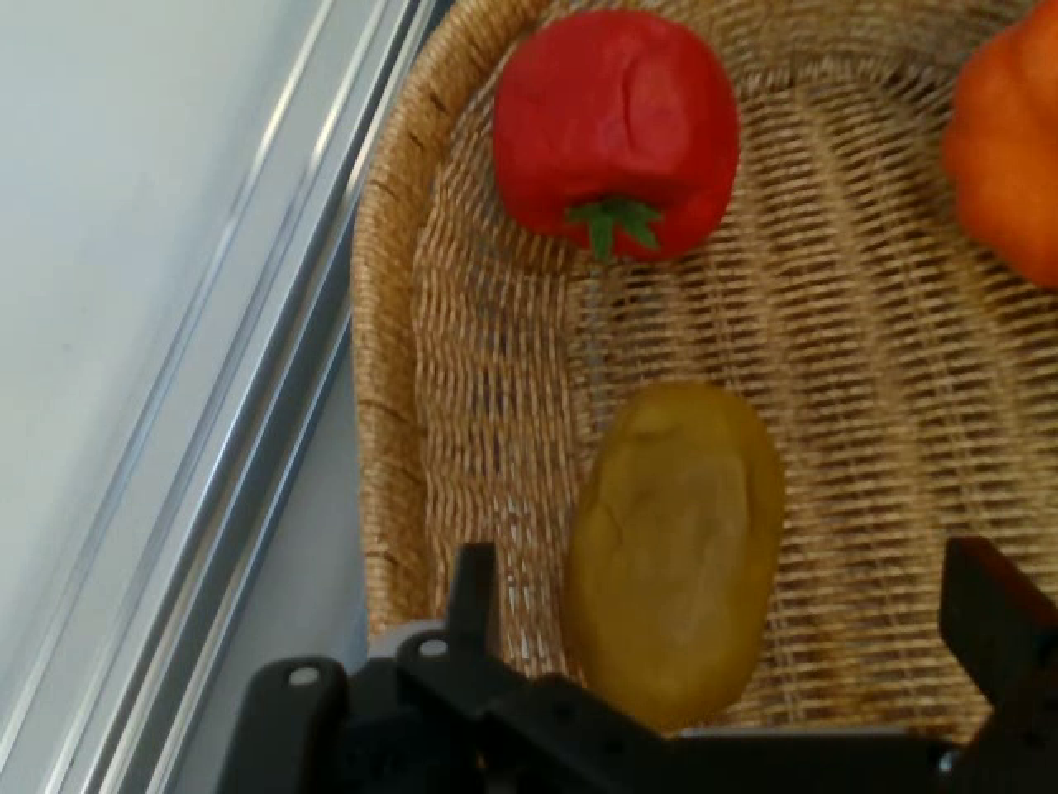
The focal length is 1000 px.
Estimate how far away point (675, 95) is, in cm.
28.6
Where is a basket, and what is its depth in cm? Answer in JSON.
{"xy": [424, 412], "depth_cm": 29.9}
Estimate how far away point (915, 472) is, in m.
0.290
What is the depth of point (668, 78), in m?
0.287
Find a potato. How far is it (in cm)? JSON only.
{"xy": [676, 550], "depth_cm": 24.6}
